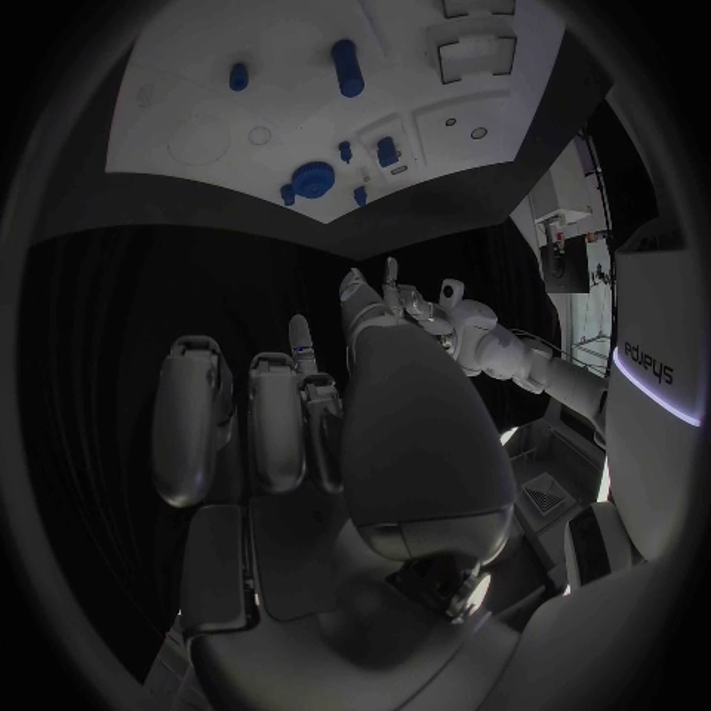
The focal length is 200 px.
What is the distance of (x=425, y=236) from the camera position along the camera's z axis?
633 millimetres

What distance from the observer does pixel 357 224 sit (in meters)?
0.458

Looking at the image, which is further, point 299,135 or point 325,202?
point 325,202

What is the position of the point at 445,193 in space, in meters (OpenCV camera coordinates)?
(0.201, -0.275, 0.340)

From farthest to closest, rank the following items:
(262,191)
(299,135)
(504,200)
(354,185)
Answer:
(504,200) → (354,185) → (262,191) → (299,135)

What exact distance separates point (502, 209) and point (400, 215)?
31.2cm

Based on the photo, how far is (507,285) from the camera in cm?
119.0

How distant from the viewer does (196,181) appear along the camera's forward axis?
161 mm

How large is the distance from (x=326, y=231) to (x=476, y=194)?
368 millimetres

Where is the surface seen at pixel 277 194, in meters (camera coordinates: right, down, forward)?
(-0.112, -0.197, 0.256)

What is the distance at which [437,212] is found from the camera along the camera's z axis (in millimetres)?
439

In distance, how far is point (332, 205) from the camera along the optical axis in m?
0.336

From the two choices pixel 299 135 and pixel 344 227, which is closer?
pixel 299 135

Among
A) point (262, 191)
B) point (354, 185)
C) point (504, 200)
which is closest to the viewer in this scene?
point (262, 191)

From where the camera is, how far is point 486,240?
1193mm

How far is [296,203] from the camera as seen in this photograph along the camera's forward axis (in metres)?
0.299

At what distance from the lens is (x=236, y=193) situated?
21.7cm

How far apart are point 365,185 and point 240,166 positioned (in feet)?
0.660

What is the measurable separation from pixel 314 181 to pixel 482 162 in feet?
0.892

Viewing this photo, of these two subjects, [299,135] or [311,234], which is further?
[311,234]

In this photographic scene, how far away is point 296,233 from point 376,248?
14.56 inches

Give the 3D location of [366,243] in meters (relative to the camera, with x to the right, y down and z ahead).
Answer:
(0.054, -0.299, 0.626)

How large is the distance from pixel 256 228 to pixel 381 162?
270 millimetres
